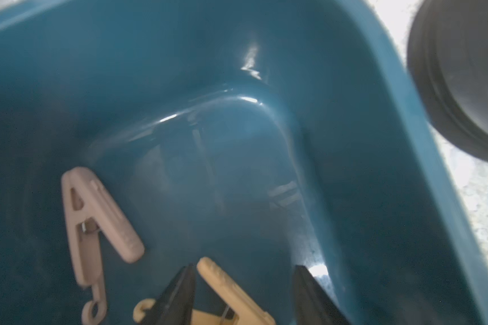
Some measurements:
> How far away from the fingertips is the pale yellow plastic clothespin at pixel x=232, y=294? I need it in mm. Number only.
12
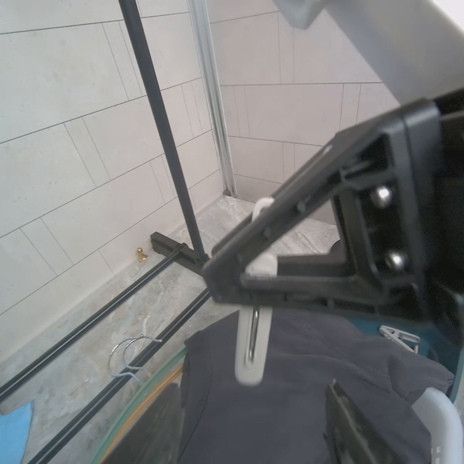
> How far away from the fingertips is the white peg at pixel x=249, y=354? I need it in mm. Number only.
28
